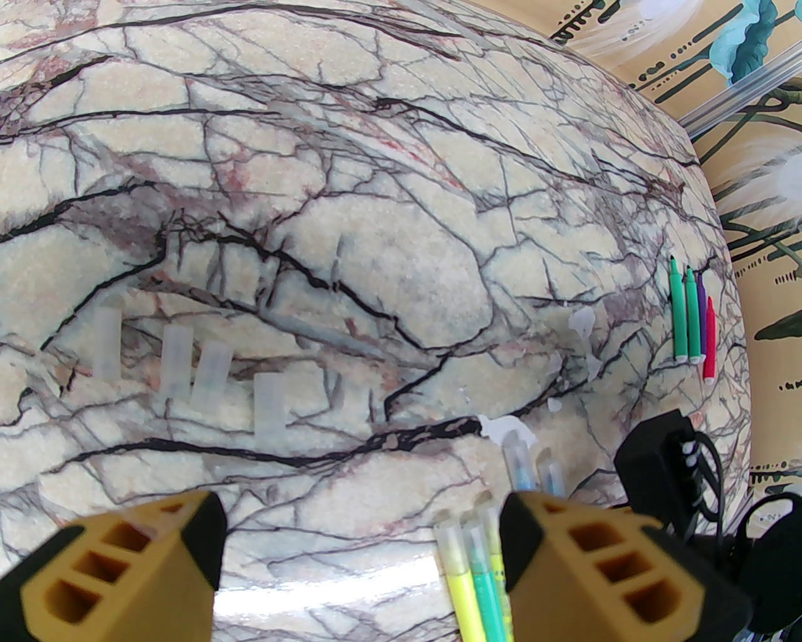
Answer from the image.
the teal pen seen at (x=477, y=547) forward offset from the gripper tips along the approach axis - 60 millimeters.
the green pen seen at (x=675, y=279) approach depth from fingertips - 259 millimeters.
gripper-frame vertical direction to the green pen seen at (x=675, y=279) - Down.
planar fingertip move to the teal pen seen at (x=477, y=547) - 76 millimeters right, 142 millimeters down.
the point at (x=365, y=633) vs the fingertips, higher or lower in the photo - Lower.
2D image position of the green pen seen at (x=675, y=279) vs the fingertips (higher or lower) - Higher.
